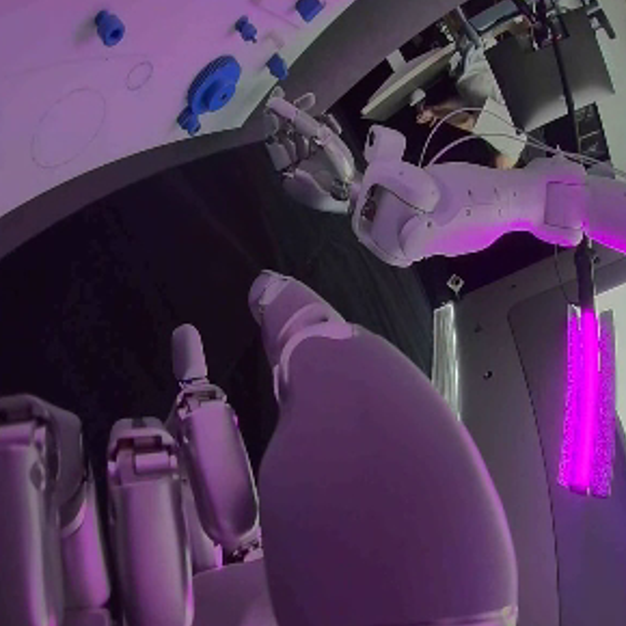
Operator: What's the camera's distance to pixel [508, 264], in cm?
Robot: 255.2
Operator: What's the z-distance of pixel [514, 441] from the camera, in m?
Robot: 1.534
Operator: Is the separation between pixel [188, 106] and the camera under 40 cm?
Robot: Yes.
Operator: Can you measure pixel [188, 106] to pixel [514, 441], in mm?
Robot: 2034
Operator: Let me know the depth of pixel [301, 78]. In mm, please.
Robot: 459
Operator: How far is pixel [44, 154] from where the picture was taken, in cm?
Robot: 15.2
